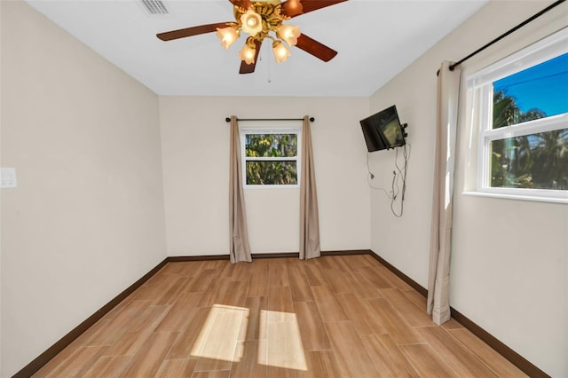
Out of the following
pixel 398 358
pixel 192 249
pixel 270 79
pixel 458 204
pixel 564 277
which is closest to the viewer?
pixel 564 277

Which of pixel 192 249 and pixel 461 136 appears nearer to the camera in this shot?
pixel 461 136

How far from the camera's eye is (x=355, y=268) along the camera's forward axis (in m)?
3.17

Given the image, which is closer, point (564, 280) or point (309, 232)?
point (564, 280)

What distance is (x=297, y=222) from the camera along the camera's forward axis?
11.9 ft

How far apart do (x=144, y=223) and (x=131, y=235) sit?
286 millimetres

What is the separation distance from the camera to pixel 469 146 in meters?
1.86

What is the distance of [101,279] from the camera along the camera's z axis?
2174 millimetres

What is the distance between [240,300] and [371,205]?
2431 mm

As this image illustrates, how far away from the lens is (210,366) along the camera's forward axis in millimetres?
1551

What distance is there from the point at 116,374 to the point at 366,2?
10.1ft

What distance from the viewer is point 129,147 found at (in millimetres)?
2691

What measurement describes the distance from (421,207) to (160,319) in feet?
9.23

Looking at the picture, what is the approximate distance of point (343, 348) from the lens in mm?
1695

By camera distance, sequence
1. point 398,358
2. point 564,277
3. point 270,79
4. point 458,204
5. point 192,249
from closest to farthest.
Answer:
point 564,277
point 398,358
point 458,204
point 270,79
point 192,249

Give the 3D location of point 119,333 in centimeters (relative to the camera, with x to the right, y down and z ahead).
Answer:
(-138, 121, 192)

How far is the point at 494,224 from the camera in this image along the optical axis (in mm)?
1634

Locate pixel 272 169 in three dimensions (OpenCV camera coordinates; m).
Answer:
(-0.18, -0.31, 3.69)

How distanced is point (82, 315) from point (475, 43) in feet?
12.7

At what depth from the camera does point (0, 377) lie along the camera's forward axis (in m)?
1.34

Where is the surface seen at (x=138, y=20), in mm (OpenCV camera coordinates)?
(-1135, -1315, 1788)

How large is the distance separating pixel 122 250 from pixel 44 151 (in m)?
1.27
